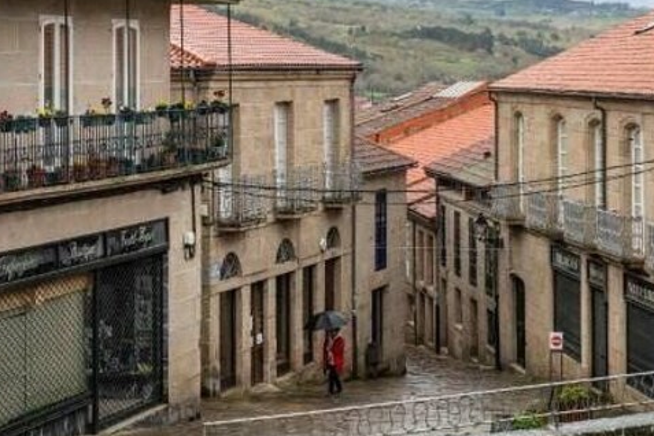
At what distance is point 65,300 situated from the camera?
75.0 feet

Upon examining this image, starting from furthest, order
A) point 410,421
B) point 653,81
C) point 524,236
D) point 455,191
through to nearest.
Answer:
point 455,191 > point 524,236 > point 653,81 > point 410,421

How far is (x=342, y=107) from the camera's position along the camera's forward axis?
38.6 metres

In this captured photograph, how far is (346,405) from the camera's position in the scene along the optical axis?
30891mm

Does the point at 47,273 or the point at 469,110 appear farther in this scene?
the point at 469,110

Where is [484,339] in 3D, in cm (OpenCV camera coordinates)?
(445, 343, 4635)

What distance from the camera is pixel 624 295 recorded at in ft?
109

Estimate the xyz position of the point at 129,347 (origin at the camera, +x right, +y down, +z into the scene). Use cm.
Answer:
(-299, 197, 2503)

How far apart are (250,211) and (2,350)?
12584mm

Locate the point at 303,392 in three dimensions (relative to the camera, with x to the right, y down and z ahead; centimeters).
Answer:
(-49, 370, 3482)

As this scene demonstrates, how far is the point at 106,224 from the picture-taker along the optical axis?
23.7 m

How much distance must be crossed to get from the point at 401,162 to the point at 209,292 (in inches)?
531

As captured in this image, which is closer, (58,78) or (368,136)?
(58,78)

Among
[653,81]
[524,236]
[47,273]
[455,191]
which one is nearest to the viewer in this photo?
[47,273]

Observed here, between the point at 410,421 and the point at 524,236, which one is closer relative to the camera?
the point at 410,421

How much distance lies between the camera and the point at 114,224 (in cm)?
2398

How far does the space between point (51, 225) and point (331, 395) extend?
12451mm

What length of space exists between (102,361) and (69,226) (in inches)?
96.5

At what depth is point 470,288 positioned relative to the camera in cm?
4782

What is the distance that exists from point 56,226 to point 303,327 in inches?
603

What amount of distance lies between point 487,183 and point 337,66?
8077 mm

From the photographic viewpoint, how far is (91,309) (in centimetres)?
2350

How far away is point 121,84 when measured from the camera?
25.0m
